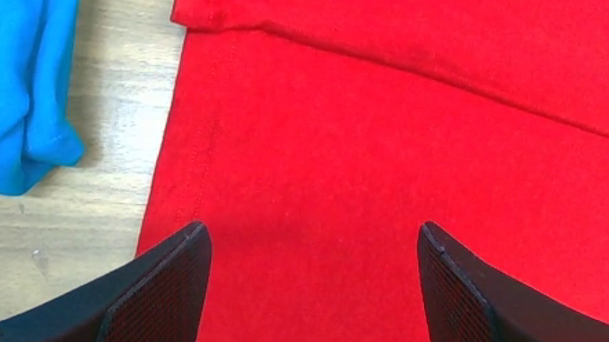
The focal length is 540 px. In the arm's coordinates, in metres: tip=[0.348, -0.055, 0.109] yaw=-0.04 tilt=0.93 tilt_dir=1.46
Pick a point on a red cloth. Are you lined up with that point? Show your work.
Red cloth: at (485, 48)
Going straight down, the gripper lands at: (299, 218)
Error right in the picture ~ 0.083 m
Error up in the picture ~ 0.076 m
Picture right, in the arm's axes = (cos(yaw), sin(yaw)) = (cos(-0.04), sin(-0.04)) = (0.999, -0.040)
Picture up, in the arm's axes = (-sin(yaw), cos(yaw)) = (0.040, 0.999)
Move = error right * picture right + error up * picture up = 0.083 * (0.999, -0.040) + 0.076 * (0.040, 0.999) = (0.086, 0.073) m
Target = tip + move = (0.348, -0.055) + (0.086, 0.073) = (0.434, 0.018) m
Distance to move = sqrt(0.086**2 + 0.073**2) = 0.113 m
Lined up (within 0.02 m)? 0.113 >= 0.02, so no
